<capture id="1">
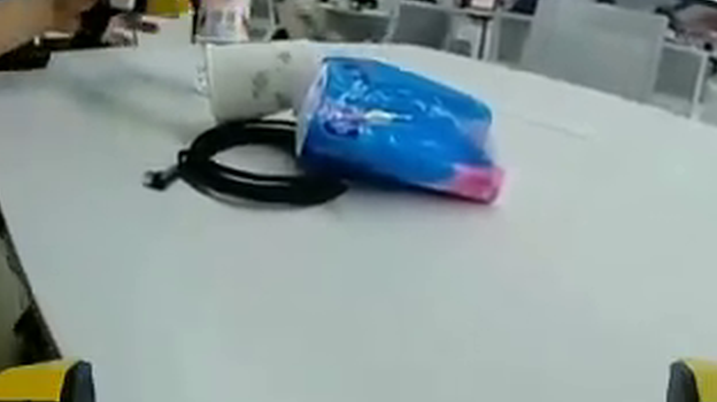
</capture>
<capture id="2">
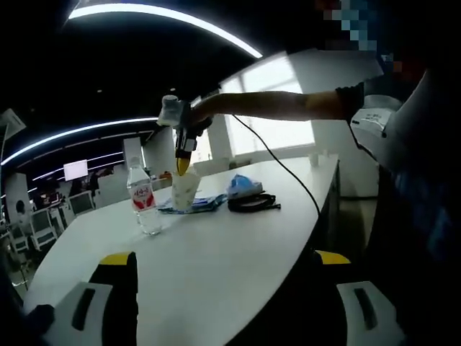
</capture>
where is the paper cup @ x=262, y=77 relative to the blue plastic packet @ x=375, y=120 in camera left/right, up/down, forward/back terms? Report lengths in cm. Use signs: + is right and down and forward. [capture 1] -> -8.7, -3.9, 5.5
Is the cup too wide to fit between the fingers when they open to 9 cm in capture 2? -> No
